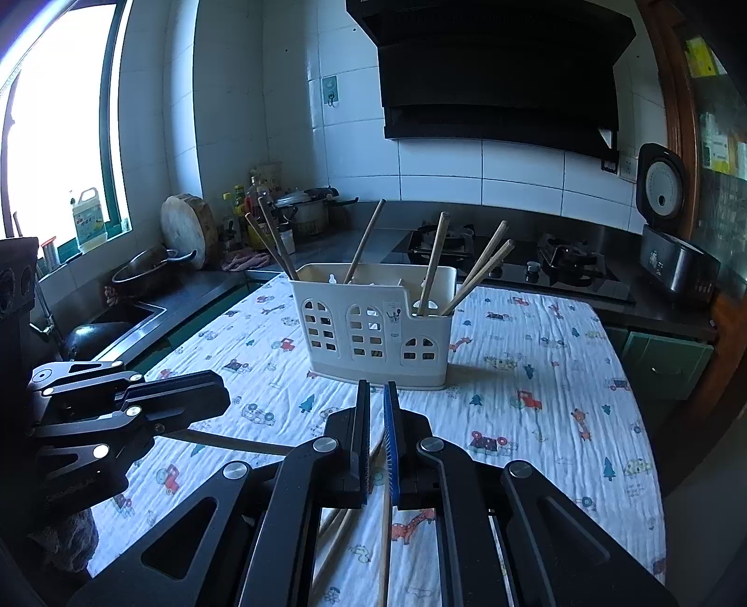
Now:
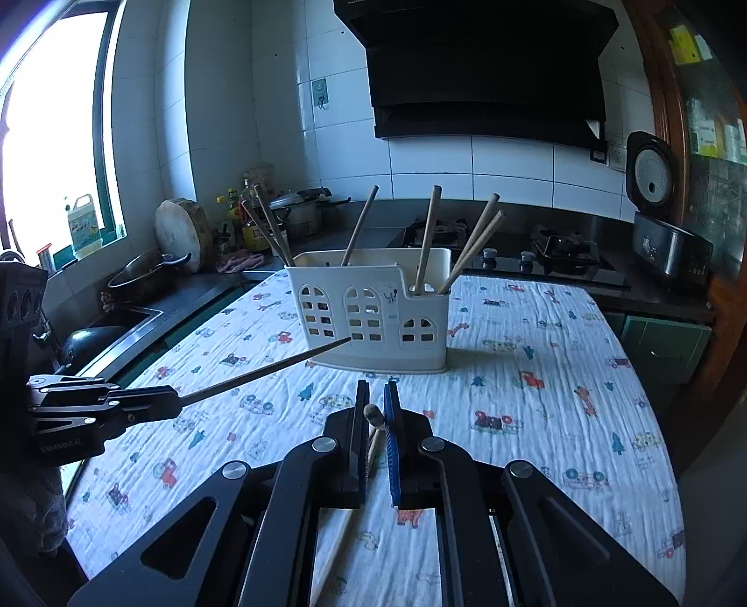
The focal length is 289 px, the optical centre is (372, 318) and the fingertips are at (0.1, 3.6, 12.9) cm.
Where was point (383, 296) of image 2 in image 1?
[386, 315]
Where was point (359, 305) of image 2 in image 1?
[362, 322]
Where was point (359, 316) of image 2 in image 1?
[361, 333]
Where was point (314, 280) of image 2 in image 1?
[318, 295]
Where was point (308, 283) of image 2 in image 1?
[312, 298]
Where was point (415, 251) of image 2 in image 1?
[420, 269]
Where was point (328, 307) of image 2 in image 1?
[331, 322]
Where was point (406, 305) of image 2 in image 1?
[409, 325]
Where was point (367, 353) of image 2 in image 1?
[368, 368]
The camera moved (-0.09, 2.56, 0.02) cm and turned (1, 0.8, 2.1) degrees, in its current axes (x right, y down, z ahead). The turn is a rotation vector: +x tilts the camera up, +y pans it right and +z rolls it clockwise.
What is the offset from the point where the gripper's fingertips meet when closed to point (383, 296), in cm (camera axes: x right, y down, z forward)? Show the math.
In image 1: (386, 315)
Lens distortion: small
Corrected for the turn = (386, 315) rotated by (-1, -0.8, -2.1) degrees = (382, 320)
Parallax in y = 320 - 296 = 24 px
Pixels from centre = 320 - 318 = 2 px
Depth = (focal length · move down - pixels from centre · move ahead) / parallax = (289 · 2.56 - 2 · 0.02) / 24 = (739.84 - 0.04) / 24 = 739.8 / 24 = 30.8 cm
Right of the camera = (x - centre x) · depth / focal length = (383 - 372) · 30.8 / 289 = 1.2 cm
Down from the camera = (y - centre y) · depth / focal length = (296 - 318) · 30.8 / 289 = -2.3 cm
From the fingertips = (right, down, depth) - fingertips = (1.2, -2.3, 30.8) - (0.1, 3.6, 12.9) = (1.1, -5.9, 17.9) cm
Between the fingers? no
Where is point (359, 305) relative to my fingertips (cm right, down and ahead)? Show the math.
In image 1: (362, 322)
Lens distortion: small
Corrected for the turn = (362, 322) rotated by (-1, -0.8, -2.1) degrees = (358, 327)
Parallax in y = 327 - 305 = 22 px
Pixels from centre = 327 - 318 = 9 px
Depth = (focal length · move down - pixels from centre · move ahead) / parallax = (289 · 2.56 - 9 · 0.02) / 22 = (739.84 - 0.18) / 22 = 739.66 / 22 = 33.6 cm
Right of the camera = (x - centre x) · depth / focal length = (359 - 372) · 33.6 / 289 = -1.5 cm
Down from the camera = (y - centre y) · depth / focal length = (305 - 318) · 33.6 / 289 = -1.5 cm
From the fingertips = (right, down, depth) - fingertips = (-1.5, -1.5, 33.6) - (0.1, 3.6, 12.9) = (-1.6, -5.1, 20.7) cm
Between the fingers? no
